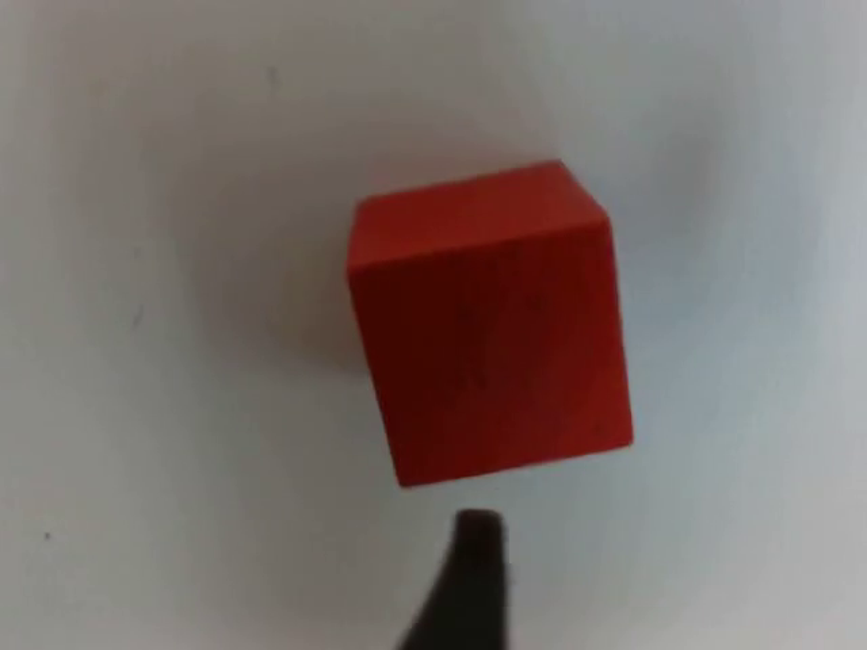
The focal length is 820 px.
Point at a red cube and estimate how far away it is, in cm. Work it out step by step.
Position in the image: (482, 278)
Edge pixels: (365, 346), (616, 299)
Size in pixels = √((616 − 365)² + (346 − 299)²) = 255 px
Real size ≈ 4.8 cm
Distance = focal length × real size ÷ size in pixels = 820 × 4.8 ÷ 255 = 15.4 cm
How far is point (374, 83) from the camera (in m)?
0.19
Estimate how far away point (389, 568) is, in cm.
23.9
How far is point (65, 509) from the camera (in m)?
0.23
